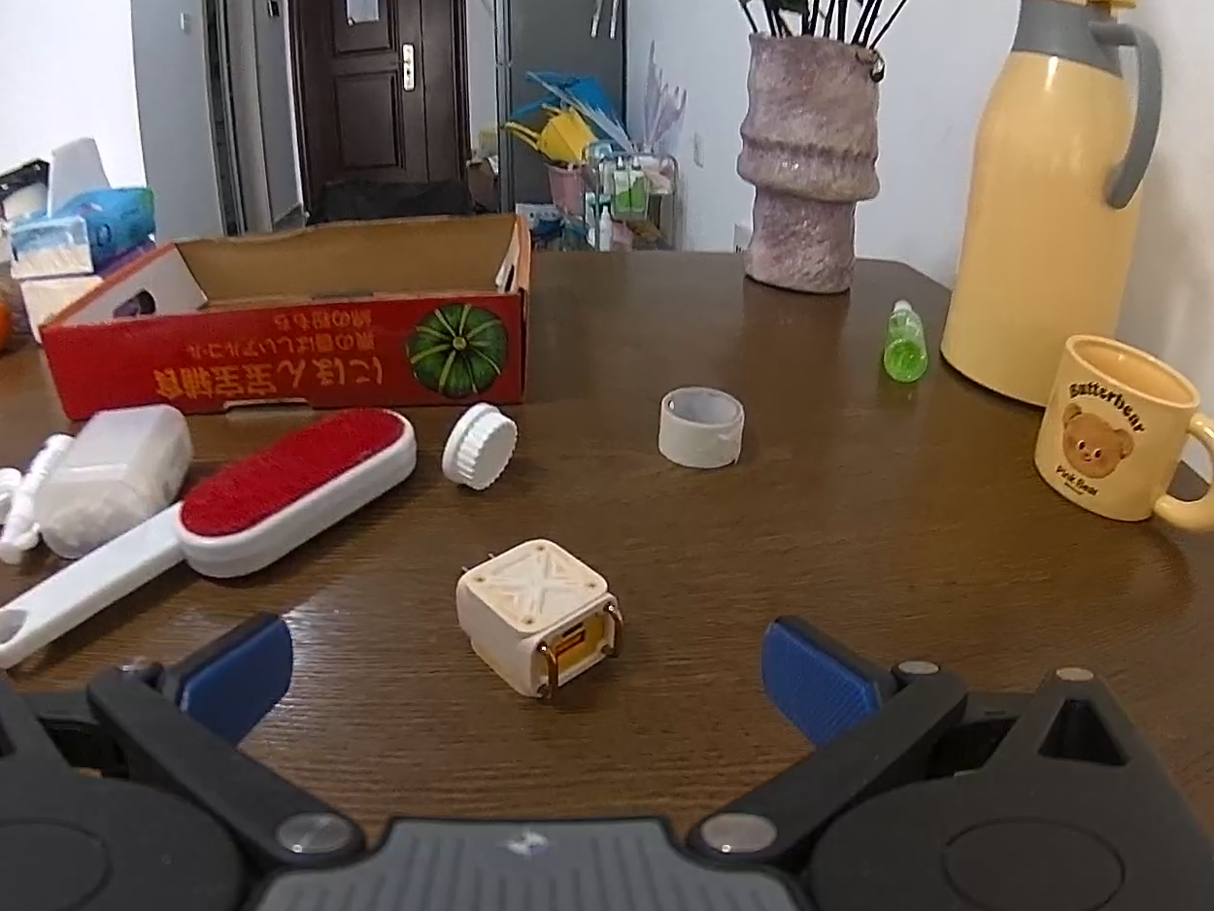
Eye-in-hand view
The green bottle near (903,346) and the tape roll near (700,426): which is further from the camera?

The green bottle is further away.

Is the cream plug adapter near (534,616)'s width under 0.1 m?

yes

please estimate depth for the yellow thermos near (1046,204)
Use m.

Estimated at 0.370 m.

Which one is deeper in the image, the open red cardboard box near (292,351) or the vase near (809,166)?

The more distant is the vase.

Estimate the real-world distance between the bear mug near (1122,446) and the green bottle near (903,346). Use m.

I get 0.190 m.

